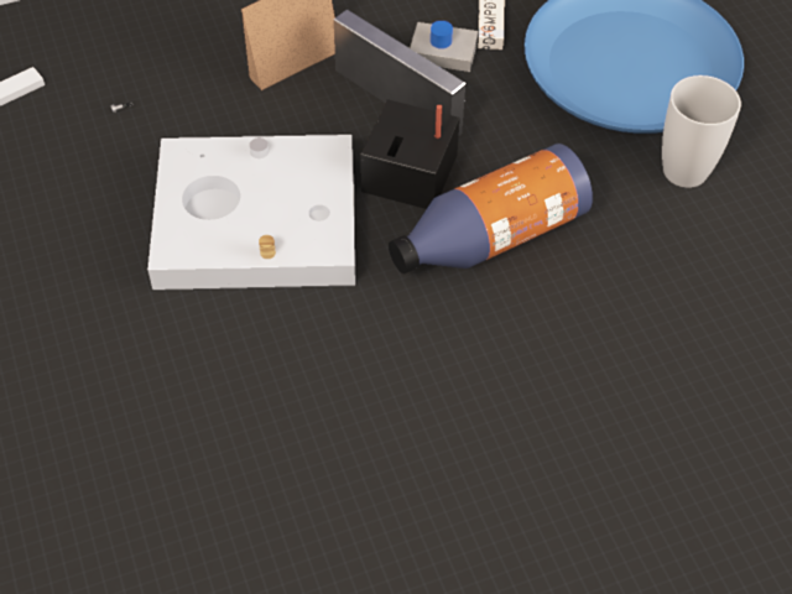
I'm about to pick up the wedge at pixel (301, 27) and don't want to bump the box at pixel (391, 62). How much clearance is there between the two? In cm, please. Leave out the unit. 1.7
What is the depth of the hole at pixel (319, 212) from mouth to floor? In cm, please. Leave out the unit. 0.7
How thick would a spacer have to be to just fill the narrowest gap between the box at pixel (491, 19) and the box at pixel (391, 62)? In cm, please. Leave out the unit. 10.0
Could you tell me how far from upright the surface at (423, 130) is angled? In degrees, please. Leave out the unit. 90
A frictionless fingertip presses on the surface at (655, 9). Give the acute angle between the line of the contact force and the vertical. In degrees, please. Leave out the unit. 24
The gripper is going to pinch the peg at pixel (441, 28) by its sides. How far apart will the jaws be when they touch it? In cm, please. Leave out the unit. 2.2
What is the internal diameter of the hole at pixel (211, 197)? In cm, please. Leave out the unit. 5.1
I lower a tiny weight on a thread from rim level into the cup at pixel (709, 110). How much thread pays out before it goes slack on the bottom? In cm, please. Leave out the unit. 8.3
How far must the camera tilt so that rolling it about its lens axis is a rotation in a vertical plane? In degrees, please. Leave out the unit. 54
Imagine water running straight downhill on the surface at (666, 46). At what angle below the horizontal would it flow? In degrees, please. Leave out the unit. 0
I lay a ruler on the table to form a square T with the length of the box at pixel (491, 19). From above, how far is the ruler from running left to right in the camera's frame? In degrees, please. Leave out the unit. 3
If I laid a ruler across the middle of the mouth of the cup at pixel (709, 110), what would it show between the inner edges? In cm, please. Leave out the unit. 5.7
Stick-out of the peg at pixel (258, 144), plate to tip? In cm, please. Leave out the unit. 0.9
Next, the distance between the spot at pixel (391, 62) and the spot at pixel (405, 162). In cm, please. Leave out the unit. 11.8
